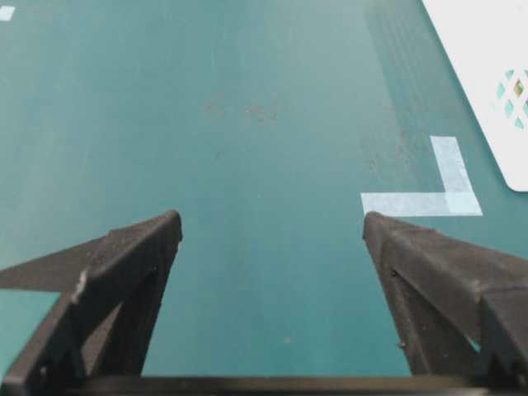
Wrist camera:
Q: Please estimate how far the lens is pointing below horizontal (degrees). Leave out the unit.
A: 52
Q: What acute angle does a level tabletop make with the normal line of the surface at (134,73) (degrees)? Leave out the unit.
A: 90
